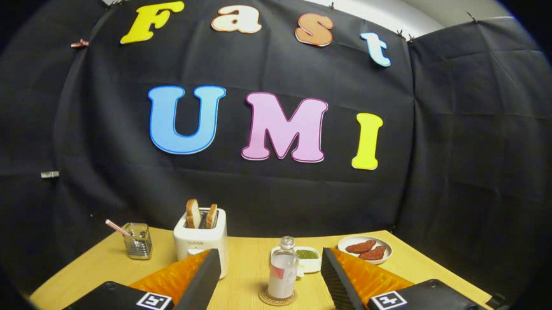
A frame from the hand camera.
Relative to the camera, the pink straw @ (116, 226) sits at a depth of 38.7 cm.
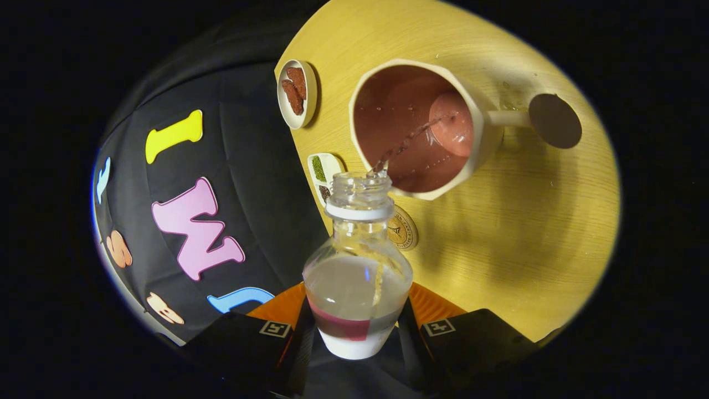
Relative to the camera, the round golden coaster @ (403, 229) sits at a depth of 29.8 cm.
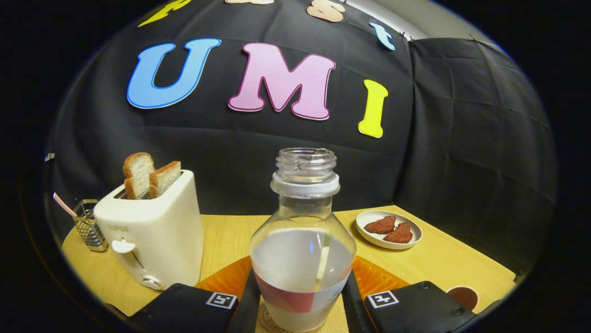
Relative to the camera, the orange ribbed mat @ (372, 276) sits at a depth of 8.1 cm.
